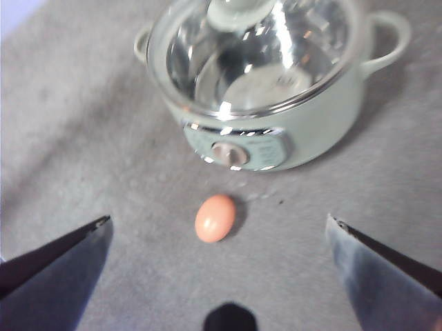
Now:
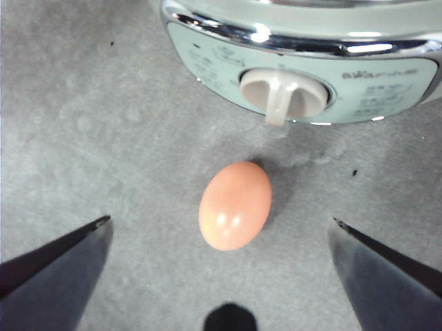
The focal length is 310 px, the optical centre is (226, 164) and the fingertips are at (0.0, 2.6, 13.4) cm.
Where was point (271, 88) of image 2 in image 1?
[223, 149]
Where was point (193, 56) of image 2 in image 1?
[193, 140]
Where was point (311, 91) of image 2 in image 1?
[237, 149]
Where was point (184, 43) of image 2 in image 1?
[191, 134]
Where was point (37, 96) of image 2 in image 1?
[107, 169]
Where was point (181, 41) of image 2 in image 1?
[188, 134]
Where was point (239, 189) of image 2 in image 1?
[217, 206]
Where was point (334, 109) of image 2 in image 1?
[252, 159]
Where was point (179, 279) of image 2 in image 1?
[182, 268]
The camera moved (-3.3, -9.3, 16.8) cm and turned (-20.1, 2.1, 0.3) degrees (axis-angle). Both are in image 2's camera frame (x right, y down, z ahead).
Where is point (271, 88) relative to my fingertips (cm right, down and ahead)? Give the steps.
In image 1: (223, 149)
Lens distortion: small
Without the rotation = (223, 149) rotated by (20.1, -2.1, -0.3) degrees = (210, 33)
Shift in x = 210 - 271 = -61 px
Pixels from centre = 210 - 226 = -16 px
Depth = (focal length * move right - pixels from centre * move ahead) / shift = (310 * (-3.3) - (-16) * 16.8) / (-61) = (-1023 - (-268.8)) / (-61) = -754.2 / (-61) = 12.4 cm
Right of the camera = (x - centre x) * depth / focal length = (271 - 226) * 12.4 / 310 = 1.8 cm
Down from the camera = (y - centre y) * depth / focal length = (88 - 164) * 12.4 / 310 = -3.0 cm
Offset = (right, down, depth) - fingertips = (1.8, -3.0, 12.4) - (0.0, 2.6, 13.4) = (1.8, -5.6, -1.0) cm
Would the fingertips close on that exact spot? no
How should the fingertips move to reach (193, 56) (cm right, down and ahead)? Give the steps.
In image 1: (193, 140)
Lens distortion: small
Without the rotation = (193, 140) rotated by (20.1, -2.1, -0.3) degrees = (177, 22)
Shift in y = 22 - 56 = -34 px
Pixels from centre = 22 - 164 = -142 px
Depth = (focal length * move down - pixels from centre * move ahead) / shift = (310 * (-9.3) - (-142) * 16.8) / (-34) = (-2883 - (-2385.6)) / (-34) = -497.4 / (-34) = 14.6 cm
Right of the camera = (x - centre x) * depth / focal length = (193 - 226) * 14.6 / 310 = -1.6 cm
Down from the camera = (y - centre y) * depth / focal length = (56 - 164) * 14.6 / 310 = -5.1 cm
Offset = (right, down, depth) - fingertips = (-1.6, -5.1, 14.6) - (0.0, 2.6, 13.4) = (-1.6, -7.7, 1.2) cm
Would the fingertips close on that exact spot? no
